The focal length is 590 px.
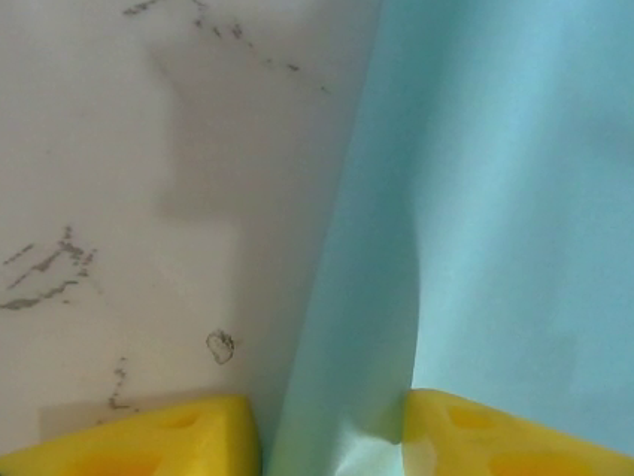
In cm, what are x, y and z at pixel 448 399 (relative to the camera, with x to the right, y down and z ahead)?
(1.9, 2.3, 8.5)

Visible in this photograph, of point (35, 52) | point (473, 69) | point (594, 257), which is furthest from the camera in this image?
point (594, 257)

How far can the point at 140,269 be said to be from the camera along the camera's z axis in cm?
7.9

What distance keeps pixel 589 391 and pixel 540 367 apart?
0.016m

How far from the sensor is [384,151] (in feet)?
0.291

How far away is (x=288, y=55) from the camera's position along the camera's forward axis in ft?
0.268

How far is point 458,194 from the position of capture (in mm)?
93

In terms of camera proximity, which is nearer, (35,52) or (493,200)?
(35,52)

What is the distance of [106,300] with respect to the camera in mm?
79

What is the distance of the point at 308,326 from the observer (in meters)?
0.091

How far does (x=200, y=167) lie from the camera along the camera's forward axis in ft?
0.262

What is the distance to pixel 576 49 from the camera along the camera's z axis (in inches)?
4.01

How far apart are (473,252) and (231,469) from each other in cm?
5.2

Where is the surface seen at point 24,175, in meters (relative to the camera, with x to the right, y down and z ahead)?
(-0.036, -0.008, 0.072)

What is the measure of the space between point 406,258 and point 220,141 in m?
0.034

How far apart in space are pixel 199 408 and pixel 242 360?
1.0cm

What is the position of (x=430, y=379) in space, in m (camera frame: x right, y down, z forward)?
(0.020, 0.025, 0.101)

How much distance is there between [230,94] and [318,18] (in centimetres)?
1.7

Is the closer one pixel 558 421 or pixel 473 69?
pixel 473 69

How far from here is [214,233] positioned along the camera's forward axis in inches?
3.25

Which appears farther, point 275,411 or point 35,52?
point 275,411

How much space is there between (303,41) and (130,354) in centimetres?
5.0

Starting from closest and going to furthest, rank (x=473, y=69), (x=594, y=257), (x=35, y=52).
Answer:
(x=35, y=52)
(x=473, y=69)
(x=594, y=257)
